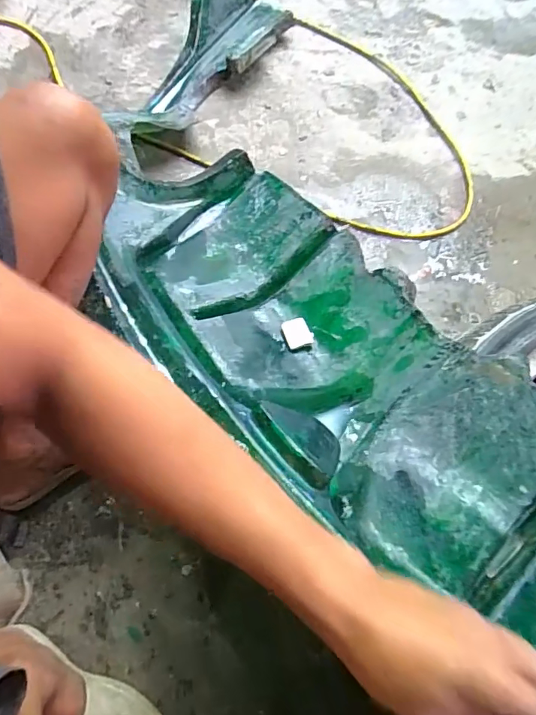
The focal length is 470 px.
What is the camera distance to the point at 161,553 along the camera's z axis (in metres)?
0.670

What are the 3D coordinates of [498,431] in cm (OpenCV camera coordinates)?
(24.2, 7.7, 48.9)

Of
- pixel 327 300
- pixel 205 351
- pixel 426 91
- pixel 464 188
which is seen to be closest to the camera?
pixel 205 351

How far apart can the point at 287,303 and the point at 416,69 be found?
874 mm

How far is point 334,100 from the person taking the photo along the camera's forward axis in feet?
3.521

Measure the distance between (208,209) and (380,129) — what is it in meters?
0.526

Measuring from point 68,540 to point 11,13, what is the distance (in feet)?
4.160

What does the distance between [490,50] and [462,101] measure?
0.210 m

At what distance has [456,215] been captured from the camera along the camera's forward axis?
0.949 meters

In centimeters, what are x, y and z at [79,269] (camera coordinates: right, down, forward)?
(-20.0, -9.3, 49.5)

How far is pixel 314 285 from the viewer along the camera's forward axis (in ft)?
2.039

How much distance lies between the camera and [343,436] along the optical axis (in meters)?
0.543

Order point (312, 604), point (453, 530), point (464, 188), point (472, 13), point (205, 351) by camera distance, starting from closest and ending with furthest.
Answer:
1. point (312, 604)
2. point (453, 530)
3. point (205, 351)
4. point (464, 188)
5. point (472, 13)

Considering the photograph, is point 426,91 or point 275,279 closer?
point 275,279

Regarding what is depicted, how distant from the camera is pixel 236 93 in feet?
3.491

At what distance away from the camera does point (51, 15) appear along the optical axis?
1.151m

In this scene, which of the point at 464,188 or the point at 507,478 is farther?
the point at 464,188

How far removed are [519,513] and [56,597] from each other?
23.22 inches

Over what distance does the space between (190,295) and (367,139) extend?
26.53 inches

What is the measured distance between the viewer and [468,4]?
1.239 meters

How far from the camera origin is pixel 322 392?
1.846 ft

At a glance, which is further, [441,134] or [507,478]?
[441,134]

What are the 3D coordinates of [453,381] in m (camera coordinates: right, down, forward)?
(0.206, 0.026, 0.518)
